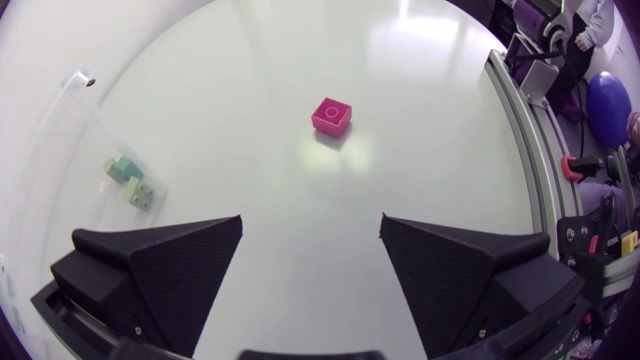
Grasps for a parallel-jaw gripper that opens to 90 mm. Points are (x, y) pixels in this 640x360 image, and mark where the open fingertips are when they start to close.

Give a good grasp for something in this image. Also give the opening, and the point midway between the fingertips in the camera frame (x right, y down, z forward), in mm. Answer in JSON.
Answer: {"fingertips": [[296, 139], [352, 99]], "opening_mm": 84, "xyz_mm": [18, -50, 247]}

